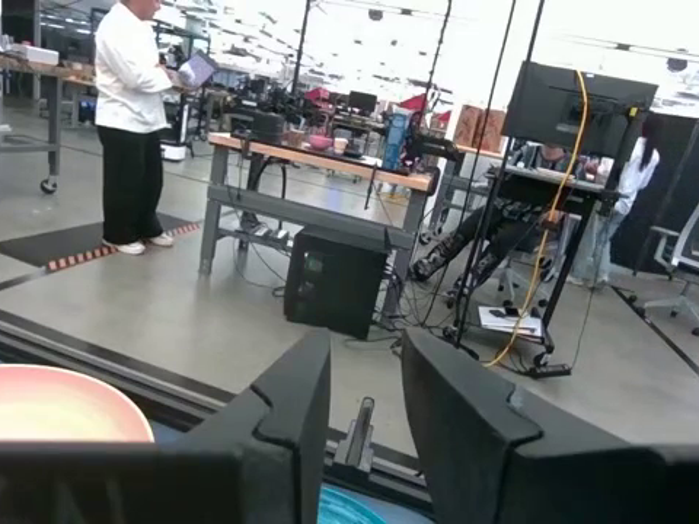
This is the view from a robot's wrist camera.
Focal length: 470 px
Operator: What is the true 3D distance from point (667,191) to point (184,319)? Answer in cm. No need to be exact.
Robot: roughly 360cm
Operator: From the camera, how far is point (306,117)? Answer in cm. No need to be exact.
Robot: roughly 279cm
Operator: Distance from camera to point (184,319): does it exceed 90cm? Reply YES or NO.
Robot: YES
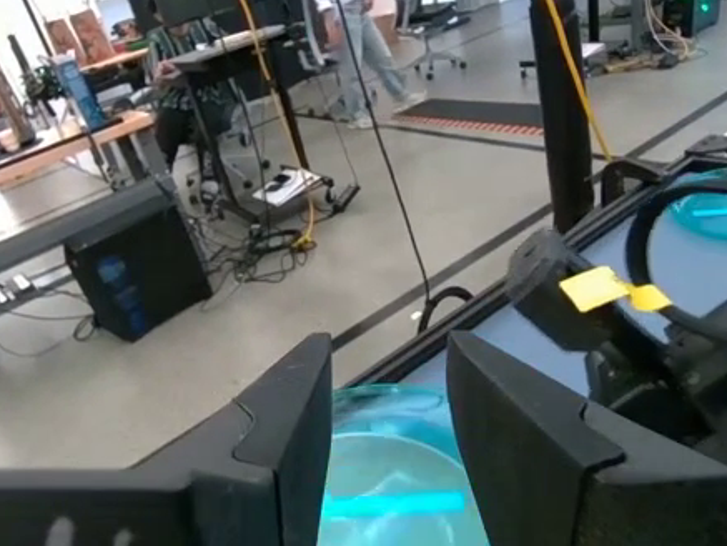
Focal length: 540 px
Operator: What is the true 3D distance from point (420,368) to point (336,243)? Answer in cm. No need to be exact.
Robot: roughly 218cm
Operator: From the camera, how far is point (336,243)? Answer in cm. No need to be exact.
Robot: roughly 268cm
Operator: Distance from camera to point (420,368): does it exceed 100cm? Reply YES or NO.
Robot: NO
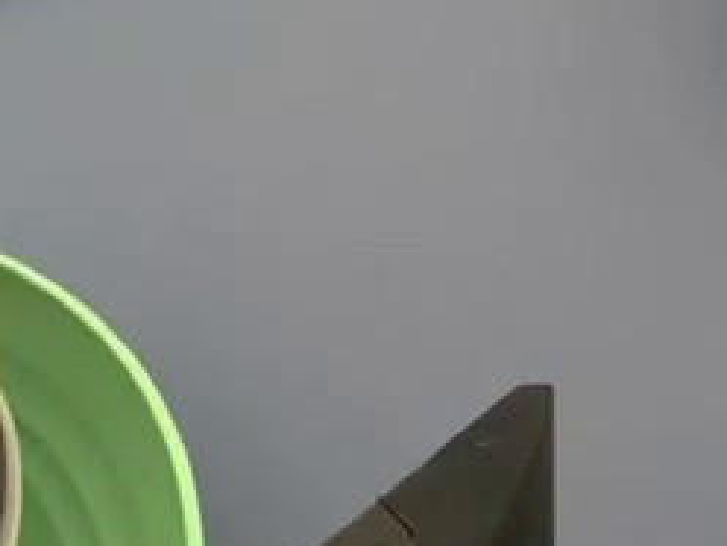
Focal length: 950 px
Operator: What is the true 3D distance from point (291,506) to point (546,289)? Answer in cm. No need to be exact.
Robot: roughly 11cm
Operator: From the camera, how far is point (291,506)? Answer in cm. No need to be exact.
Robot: roughly 23cm
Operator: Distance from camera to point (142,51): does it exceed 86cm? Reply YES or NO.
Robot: NO
